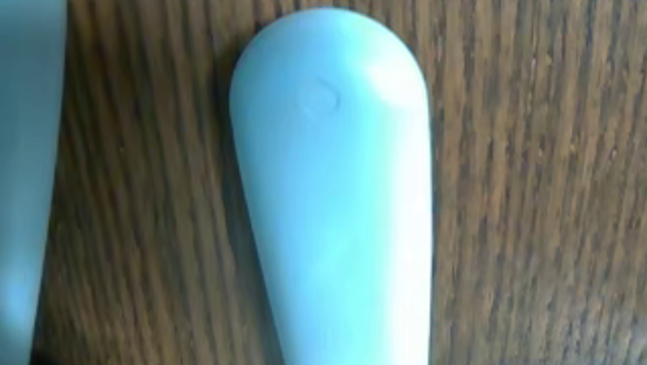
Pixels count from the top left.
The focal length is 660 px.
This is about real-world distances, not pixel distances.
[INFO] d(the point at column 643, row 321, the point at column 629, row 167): 2.5 centimeters
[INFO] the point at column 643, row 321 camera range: 8.8 centimeters
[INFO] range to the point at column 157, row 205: 8.9 centimeters
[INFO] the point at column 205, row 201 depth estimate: 8.8 centimeters
